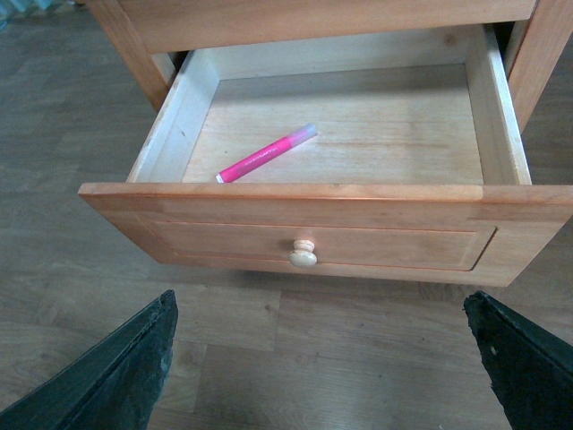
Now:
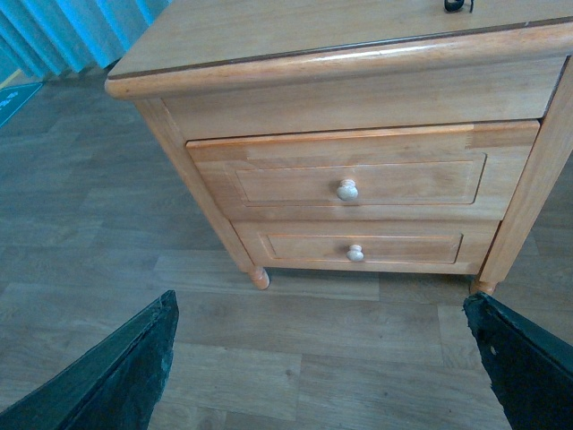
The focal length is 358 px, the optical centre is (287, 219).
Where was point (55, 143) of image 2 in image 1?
[24, 86]
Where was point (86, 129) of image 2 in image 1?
[57, 71]
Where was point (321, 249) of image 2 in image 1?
hidden
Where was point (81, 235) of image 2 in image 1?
[56, 179]
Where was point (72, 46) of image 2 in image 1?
out of view
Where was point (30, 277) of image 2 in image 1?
[6, 222]
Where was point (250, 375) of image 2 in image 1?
[230, 311]
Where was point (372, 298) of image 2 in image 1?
hidden
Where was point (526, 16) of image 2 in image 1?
out of view
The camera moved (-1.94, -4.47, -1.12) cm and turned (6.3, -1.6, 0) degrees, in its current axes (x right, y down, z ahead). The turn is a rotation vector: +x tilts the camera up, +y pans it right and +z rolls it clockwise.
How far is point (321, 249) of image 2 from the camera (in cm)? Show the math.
Match in image 1: hidden, so can't triangulate
Estimated depth ≈ 57.1 cm
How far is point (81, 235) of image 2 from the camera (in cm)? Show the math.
Match in image 1: (56, 179)
Lens distortion: small
With the camera's turn undone = (56, 179) rotated by (-6.3, 1.6, 0) degrees = (71, 219)
Disparity in y = 219 − 235 = -16 px
Pixels from centre = 219 − 219 = 0 px
Depth = (focal length × move down − pixels from centre × move ahead) ÷ disparity = (358 × (-4.47) − 0 × (-1.12)) ÷ (-16) = (-1600.26 − 0) ÷ (-16) = -1600.26 ÷ (-16) = 100.0 cm
